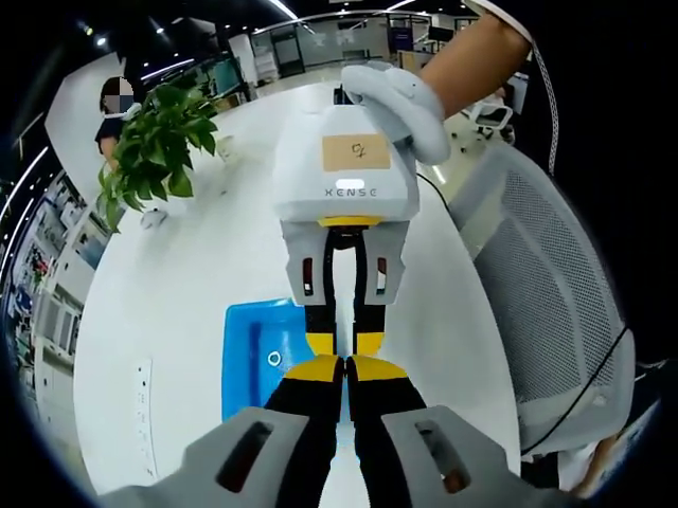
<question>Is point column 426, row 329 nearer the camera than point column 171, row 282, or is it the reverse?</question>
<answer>Point column 426, row 329 is in front.</answer>
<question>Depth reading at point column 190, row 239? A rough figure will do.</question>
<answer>I'd say 43 cm.</answer>
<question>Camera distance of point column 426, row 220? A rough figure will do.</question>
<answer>Looks like 36 cm.</answer>
